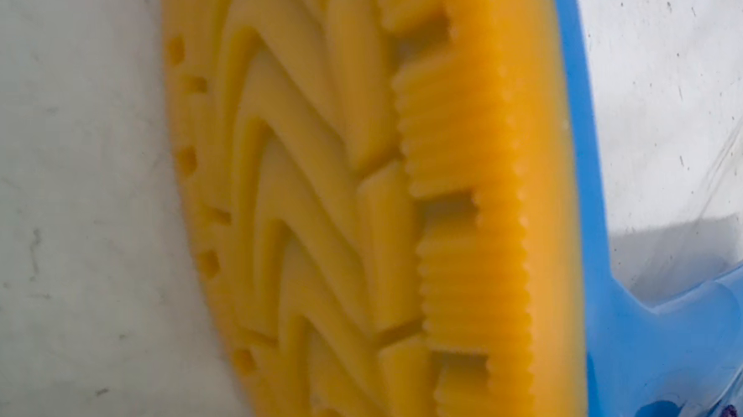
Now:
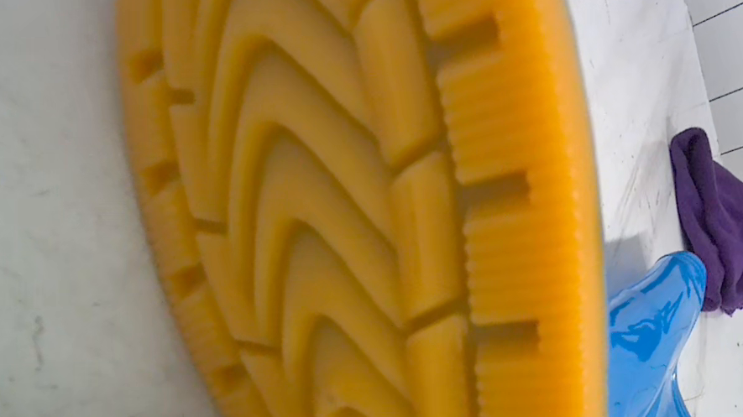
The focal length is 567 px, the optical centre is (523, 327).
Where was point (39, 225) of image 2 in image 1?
[41, 139]
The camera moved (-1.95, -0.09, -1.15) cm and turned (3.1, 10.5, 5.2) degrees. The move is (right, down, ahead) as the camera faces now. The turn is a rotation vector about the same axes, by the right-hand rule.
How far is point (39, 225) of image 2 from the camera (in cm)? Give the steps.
Same point in image 1: (41, 139)
Lens distortion: small, but non-square pixels can throw off triangulation
Depth by eye: about 8.7 cm
